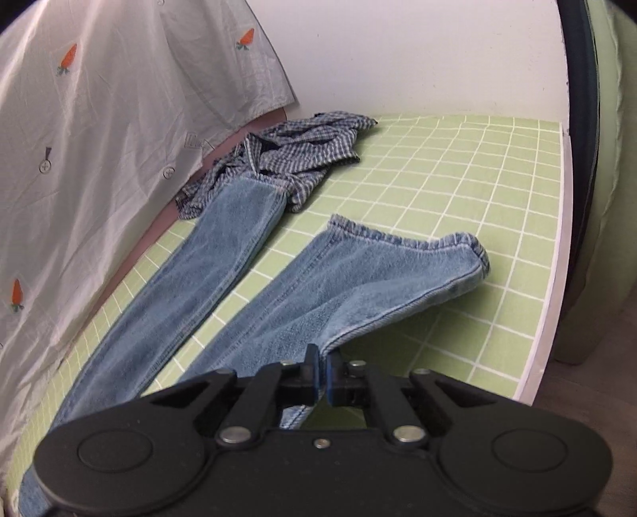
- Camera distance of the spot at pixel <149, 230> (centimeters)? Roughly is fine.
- Approximately 58 centimeters
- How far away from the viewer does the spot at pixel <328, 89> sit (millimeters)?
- Approximately 575 millimeters
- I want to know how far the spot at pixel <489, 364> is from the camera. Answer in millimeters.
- Approximately 198 millimeters
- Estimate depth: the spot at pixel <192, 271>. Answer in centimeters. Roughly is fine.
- Approximately 41 centimeters
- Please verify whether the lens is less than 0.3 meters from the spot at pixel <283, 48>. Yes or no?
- No
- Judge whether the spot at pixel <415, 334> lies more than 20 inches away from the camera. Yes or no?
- No
